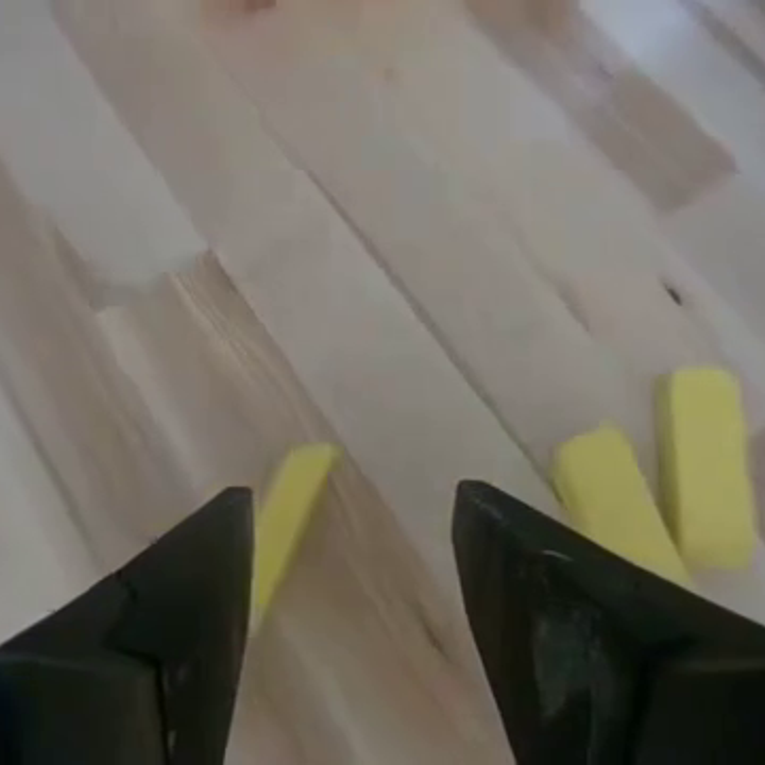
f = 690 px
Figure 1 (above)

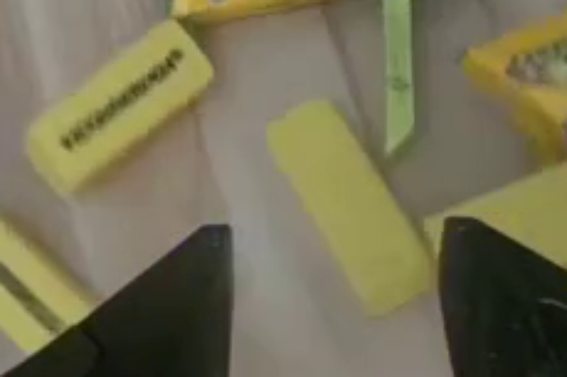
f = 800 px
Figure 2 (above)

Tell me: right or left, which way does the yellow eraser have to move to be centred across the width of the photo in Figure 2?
right

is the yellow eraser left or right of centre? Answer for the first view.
right

